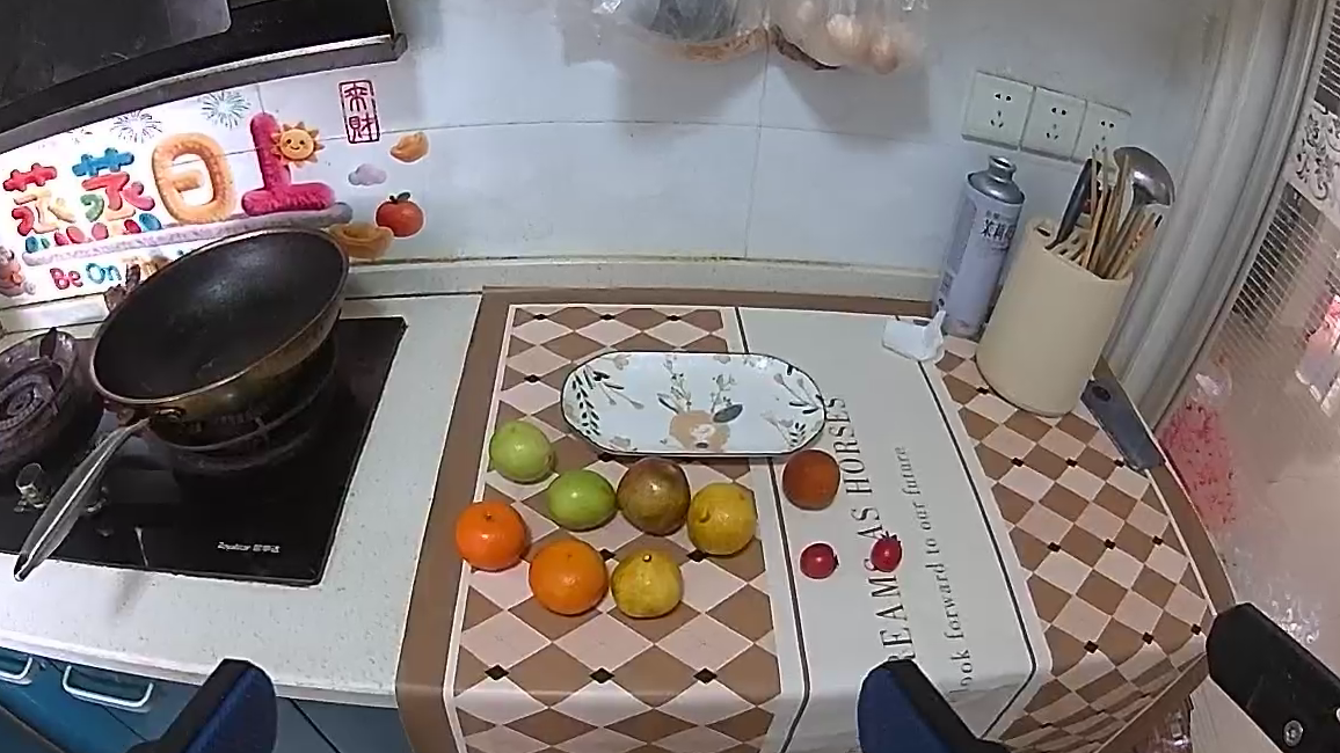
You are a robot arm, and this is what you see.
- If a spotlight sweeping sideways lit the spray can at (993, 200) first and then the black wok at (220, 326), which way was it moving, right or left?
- Left
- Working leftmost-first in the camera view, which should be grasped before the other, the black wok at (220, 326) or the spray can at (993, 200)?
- The black wok
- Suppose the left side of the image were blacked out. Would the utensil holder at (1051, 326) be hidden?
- No
